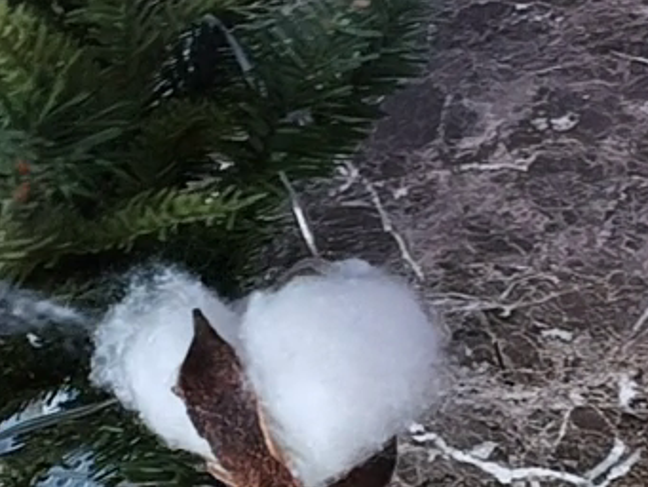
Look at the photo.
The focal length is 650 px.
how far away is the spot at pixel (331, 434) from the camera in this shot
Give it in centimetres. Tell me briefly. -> The spot at pixel (331, 434) has a depth from the camera of 8.9 centimetres.
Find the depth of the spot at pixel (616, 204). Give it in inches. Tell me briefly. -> The spot at pixel (616, 204) sits 12.9 inches from the camera.
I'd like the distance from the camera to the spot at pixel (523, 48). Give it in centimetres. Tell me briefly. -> Looking through the camera, the spot at pixel (523, 48) is about 40.5 centimetres away.
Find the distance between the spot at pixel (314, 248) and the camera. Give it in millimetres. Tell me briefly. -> The spot at pixel (314, 248) is at a depth of 413 millimetres.
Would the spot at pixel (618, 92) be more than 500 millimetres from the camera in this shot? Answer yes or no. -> No
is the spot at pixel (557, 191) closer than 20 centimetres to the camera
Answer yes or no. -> No
